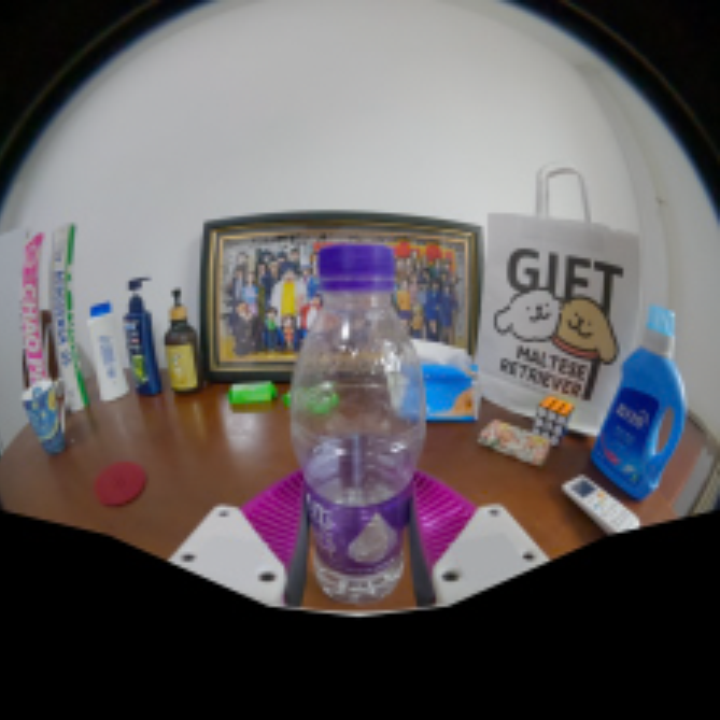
**Question:** Going by depth from the camera, is the wooden table at (192,453) the nearer one relative to the surface at (337,175)? Write 1 for yes and 0 for no.
**Answer:** 1

**Question:** Say which is more distant from the camera: the small green block at (250,395) or the surface at (272,311).
**Answer:** The surface at (272,311)

**Question:** Not the pixel distance, the real one: how far is the surface at (337,175) from the surface at (269,498) (cm)?
**Answer:** 64.5cm

**Question:** How far does the surface at (369,508) lie from the point of view of this shot (cm)?
**Answer:** 9.9cm

**Question:** Tell me the distance between the camera and the surface at (269,498). (in cm)
**Answer:** 10.4cm

**Question:** What's the depth to the surface at (360,431) (cm)?
**Answer:** 9.1cm

**Question:** Determine whether the surface at (321,372) is positioned farther from the camera than the surface at (153,498). Write 1 for yes and 0 for no.
**Answer:** 0

**Question:** Give the 3D distance separating the wooden table at (192,453) and the small green block at (250,395). (in cm)
**Answer:** 16.8cm

